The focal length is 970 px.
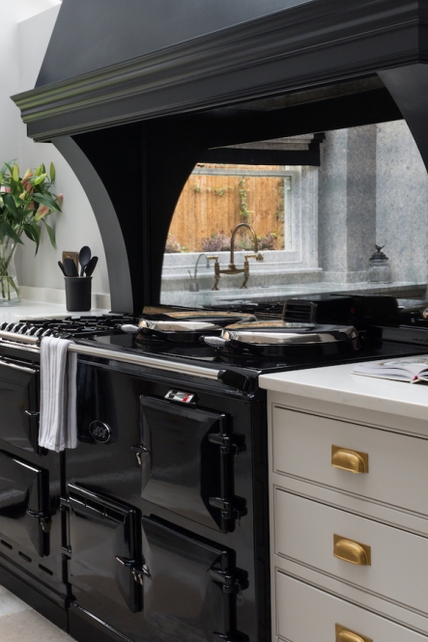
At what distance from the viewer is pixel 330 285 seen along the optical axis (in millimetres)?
2904

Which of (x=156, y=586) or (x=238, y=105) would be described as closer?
(x=156, y=586)

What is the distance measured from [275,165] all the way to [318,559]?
54.6 inches

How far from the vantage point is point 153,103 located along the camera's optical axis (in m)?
2.84

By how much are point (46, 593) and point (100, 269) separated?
55.9 inches

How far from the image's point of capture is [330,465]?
2.06m

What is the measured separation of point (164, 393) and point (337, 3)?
3.41 feet

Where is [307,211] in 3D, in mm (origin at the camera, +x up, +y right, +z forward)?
(334, 285, 2955)

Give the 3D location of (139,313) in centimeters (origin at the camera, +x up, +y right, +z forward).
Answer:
(3, -28, 365)

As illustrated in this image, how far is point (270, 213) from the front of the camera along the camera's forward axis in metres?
3.10

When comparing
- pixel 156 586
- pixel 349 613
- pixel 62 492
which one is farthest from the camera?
pixel 62 492

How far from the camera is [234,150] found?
3.25 metres

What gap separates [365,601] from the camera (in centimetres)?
200

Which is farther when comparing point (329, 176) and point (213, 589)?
point (329, 176)

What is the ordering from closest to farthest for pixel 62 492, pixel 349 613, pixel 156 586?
pixel 349 613 < pixel 156 586 < pixel 62 492

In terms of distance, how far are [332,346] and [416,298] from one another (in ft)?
1.07

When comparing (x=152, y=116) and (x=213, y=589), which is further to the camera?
(x=152, y=116)

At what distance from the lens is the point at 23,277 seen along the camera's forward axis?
480 centimetres

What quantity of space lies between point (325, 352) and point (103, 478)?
0.78 meters

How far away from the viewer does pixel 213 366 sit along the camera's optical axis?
7.77 ft

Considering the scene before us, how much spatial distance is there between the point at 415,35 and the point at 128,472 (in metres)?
1.38

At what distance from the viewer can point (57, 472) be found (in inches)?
120

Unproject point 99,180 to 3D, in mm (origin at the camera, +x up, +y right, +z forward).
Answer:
(523, -422, 3562)
